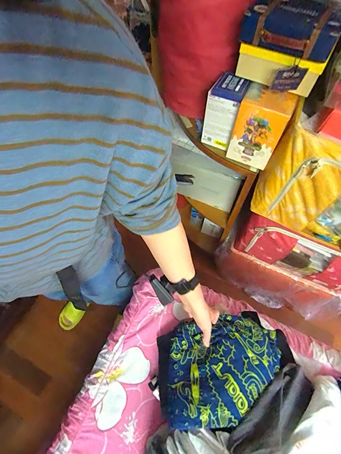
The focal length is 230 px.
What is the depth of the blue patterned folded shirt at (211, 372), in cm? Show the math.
Edges: (158, 365), (281, 365)
Actual size ≈ 29.7 cm
Size in pixels = 281 - 158 = 123 px
Depth = focal length · actual size / size in pixels = 230 · 29.7 / 123 = 55.5 cm
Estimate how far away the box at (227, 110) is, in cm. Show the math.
Edges: (233, 74), (207, 145)
Actual size ≈ 23.3 cm
Size in pixels = √((233 - 207)² + (145 - 74)²) = 76 px
Depth = focal length · actual size / size in pixels = 230 · 23.3 / 76 = 70.5 cm
